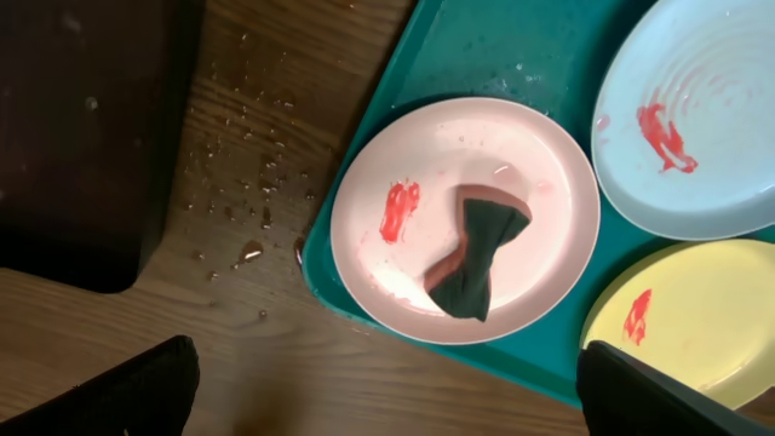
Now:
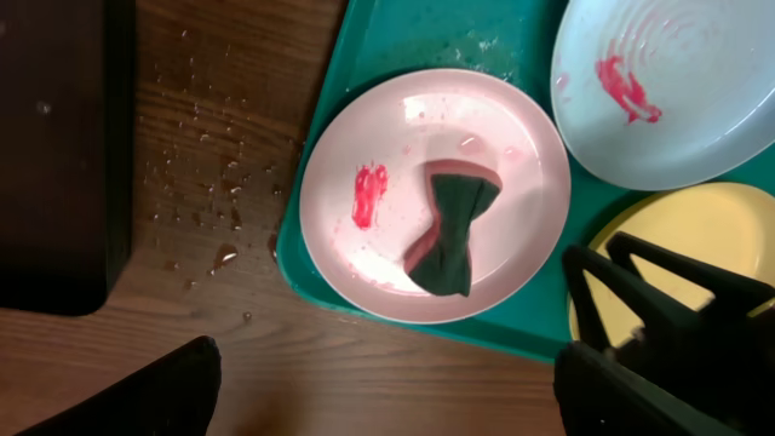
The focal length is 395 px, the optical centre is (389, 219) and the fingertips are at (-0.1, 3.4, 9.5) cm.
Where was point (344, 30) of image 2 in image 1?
[399, 50]
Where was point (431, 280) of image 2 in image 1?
[450, 301]
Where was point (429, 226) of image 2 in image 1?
[454, 247]
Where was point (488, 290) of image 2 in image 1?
[504, 318]
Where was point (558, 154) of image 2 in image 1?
[590, 193]
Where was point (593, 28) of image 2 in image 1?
[641, 74]
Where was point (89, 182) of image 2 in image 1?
[133, 166]
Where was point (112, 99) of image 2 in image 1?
[169, 91]
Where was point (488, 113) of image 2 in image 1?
[526, 145]
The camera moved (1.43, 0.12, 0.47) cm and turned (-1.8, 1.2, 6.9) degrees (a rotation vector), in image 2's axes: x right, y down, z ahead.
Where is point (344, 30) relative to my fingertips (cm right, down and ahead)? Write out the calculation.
In image 1: (399, 50)
Lens distortion: small
Without the rotation = (399, 50) rotated by (1.8, -1.2, -6.9) degrees = (369, 36)
Disparity in x = 369 - 344 = 25 px
Pixels from centre = 369 - 389 = -20 px
Depth = (focal length · move right - pixels from centre · move ahead) / disparity = (395 · 1.43 - (-20) · 0.47) / 25 = (564.85 - (-9.4)) / 25 = 574.25 / 25 = 23.0 cm
Right of the camera = (x - centre x) · depth / focal length = (344 - 389) · 23.0 / 395 = -2.6 cm
Down from the camera = (y - centre y) · depth / focal length = (30 - 219) · 23.0 / 395 = -11.0 cm
Offset = (right, down, depth) - fingertips = (-2.6, -11.0, 23.0) - (-0.1, 3.4, 9.5) = (-2.5, -14.4, 13.5) cm
Would the fingertips close on that exact spot? no
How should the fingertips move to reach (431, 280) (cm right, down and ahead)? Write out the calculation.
In image 1: (450, 301)
Lens distortion: small
Without the rotation = (450, 301) rotated by (1.8, -1.2, -6.9) degrees = (450, 281)
Disparity in x = 450 - 431 = 19 px
Pixels from centre = 450 - 389 = 61 px
Depth = (focal length · move right - pixels from centre · move ahead) / disparity = (395 · 1.43 - 61 · 0.47) / 19 = (564.85 - 28.67) / 19 = 536.18 / 19 = 28.2 cm
Right of the camera = (x - centre x) · depth / focal length = (431 - 389) · 28.2 / 395 = 3.0 cm
Down from the camera = (y - centre y) · depth / focal length = (280 - 219) · 28.2 / 395 = 4.4 cm
Offset = (right, down, depth) - fingertips = (3.0, 4.4, 28.2) - (-0.1, 3.4, 9.5) = (3.1, 1.0, 18.7) cm
Would the fingertips close on that exact spot? no
